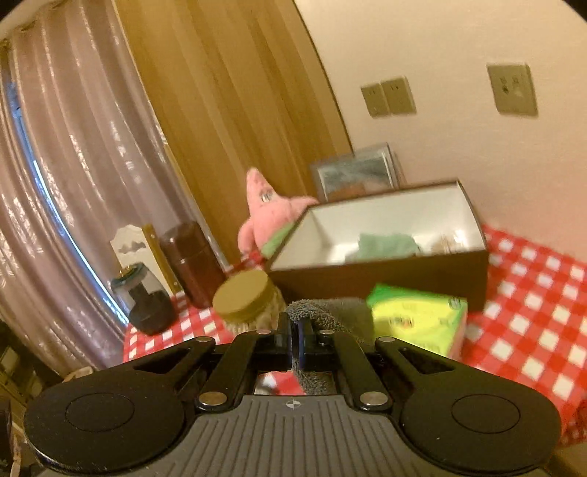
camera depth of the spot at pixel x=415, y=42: 39 cm
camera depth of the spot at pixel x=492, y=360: 26 cm
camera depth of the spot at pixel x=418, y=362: 7 cm
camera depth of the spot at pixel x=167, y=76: 54 cm
